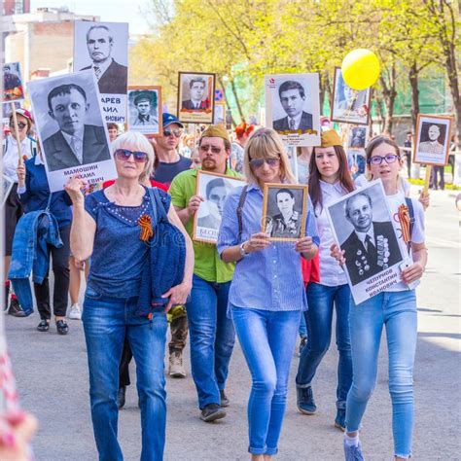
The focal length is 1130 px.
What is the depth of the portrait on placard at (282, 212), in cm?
566.4
